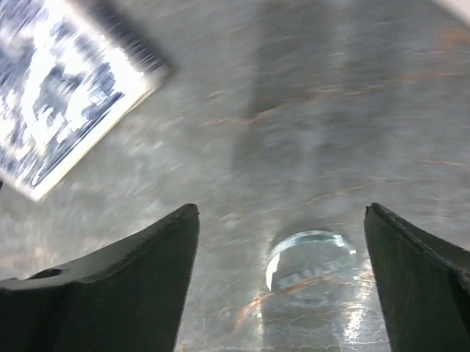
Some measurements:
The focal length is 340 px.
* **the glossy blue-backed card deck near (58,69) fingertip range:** 109 mm.
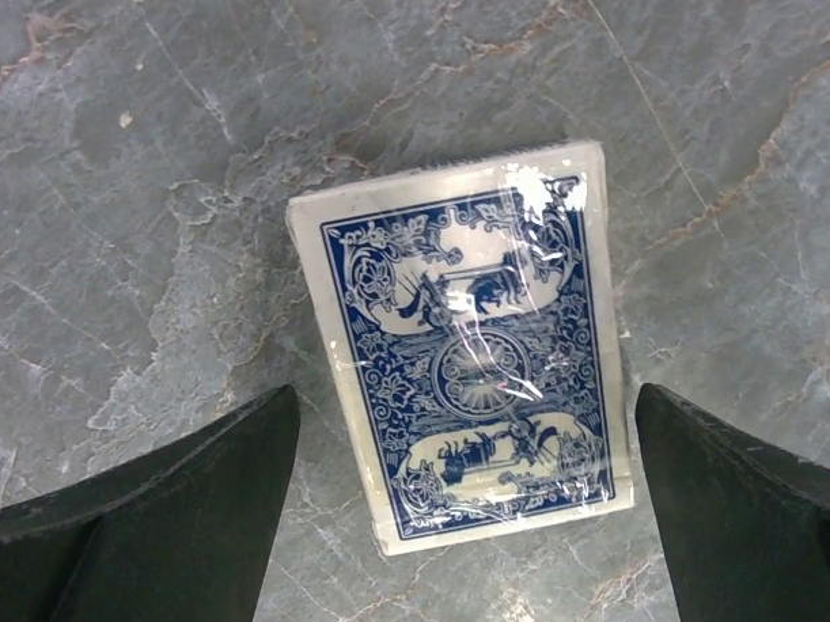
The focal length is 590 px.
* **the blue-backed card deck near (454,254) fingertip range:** 42 mm.
